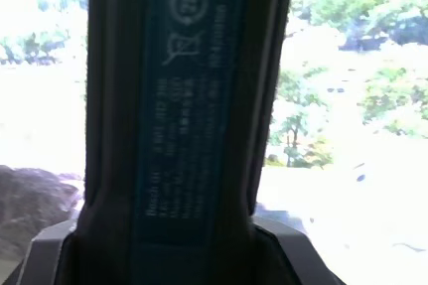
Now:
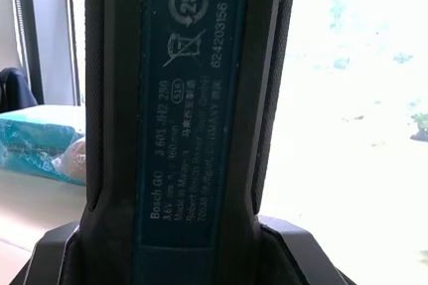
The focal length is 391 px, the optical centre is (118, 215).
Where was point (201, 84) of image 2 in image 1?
on the gripper
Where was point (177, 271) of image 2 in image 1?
moved
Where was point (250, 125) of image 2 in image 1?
on the gripper
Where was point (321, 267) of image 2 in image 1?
on the gripper
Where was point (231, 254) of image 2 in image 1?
on the gripper
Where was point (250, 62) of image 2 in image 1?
on the gripper
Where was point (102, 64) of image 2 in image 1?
on the gripper
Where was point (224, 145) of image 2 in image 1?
on the gripper
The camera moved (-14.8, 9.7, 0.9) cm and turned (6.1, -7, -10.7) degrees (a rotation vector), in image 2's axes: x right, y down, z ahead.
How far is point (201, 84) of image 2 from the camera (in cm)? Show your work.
Match in image 1: it moves with the camera, so can't triangulate
Estimated depth ≈ 6.1 cm
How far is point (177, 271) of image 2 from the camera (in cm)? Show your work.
Match in image 1: it moved, so can't triangulate
Estimated depth ≈ 7.2 cm
